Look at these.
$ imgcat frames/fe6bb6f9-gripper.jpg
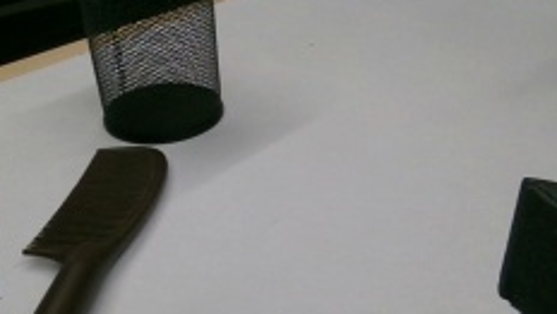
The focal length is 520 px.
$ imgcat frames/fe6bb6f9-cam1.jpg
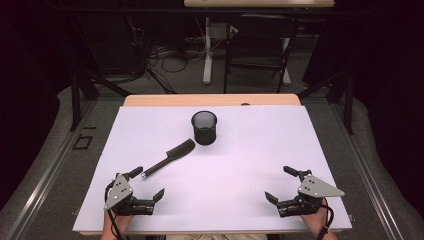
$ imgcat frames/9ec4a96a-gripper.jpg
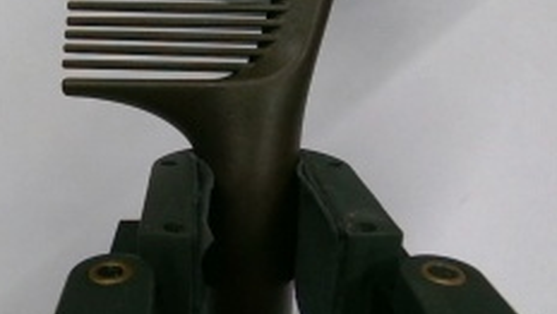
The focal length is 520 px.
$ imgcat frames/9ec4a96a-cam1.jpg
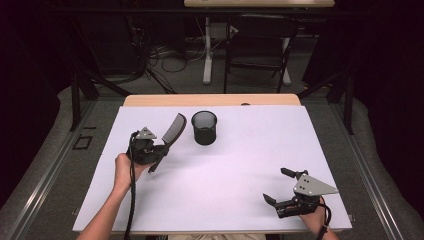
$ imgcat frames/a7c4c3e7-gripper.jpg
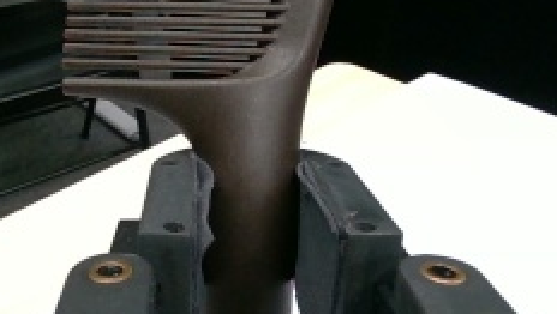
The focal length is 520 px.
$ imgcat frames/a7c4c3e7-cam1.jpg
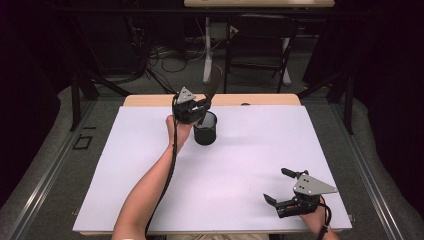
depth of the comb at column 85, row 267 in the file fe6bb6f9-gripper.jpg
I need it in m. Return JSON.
{"value_m": 0.210}
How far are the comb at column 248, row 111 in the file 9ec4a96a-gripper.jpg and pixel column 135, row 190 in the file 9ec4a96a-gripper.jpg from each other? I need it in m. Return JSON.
{"value_m": 0.096}
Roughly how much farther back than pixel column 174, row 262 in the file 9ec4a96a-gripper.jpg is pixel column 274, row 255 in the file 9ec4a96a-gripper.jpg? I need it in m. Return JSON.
{"value_m": 0.025}
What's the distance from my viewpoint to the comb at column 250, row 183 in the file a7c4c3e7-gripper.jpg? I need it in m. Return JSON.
{"value_m": 0.099}
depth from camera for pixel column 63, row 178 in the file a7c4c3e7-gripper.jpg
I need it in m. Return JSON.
{"value_m": 1.305}
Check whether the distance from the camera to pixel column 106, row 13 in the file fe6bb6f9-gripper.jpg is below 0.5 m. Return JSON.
{"value": true}
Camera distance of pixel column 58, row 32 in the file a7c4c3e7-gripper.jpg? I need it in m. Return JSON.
{"value_m": 1.069}
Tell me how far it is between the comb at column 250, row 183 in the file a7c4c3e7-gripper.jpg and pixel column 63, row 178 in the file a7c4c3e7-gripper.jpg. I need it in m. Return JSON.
{"value_m": 1.329}
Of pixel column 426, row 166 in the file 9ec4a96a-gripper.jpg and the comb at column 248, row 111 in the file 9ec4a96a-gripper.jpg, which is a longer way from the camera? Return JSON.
{"value": "pixel column 426, row 166 in the file 9ec4a96a-gripper.jpg"}
